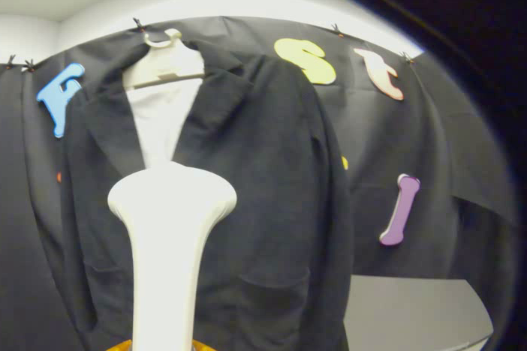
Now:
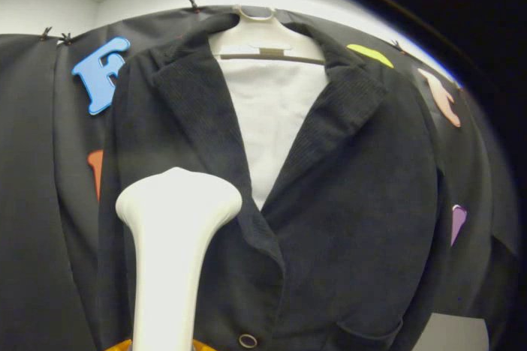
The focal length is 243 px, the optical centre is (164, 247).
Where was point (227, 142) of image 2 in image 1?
[131, 154]
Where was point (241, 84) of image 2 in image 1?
[142, 108]
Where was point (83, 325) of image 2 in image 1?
[69, 328]
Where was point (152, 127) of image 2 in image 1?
[84, 151]
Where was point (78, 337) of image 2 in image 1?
[66, 341]
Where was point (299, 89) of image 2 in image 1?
[180, 103]
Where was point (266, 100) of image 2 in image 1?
[159, 117]
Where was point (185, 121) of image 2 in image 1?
[102, 144]
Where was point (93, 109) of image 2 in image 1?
[58, 133]
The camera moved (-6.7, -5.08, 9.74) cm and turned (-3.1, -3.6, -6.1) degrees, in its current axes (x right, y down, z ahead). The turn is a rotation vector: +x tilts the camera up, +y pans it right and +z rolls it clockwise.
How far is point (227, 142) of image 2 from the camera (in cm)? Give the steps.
Match in image 1: (131, 154)
Lens distortion: too large to triangulate
Depth by eye ≈ 18.8 cm
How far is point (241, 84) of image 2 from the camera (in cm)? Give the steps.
Match in image 1: (142, 108)
Lens distortion: too large to triangulate
Depth by eye ≈ 17.8 cm
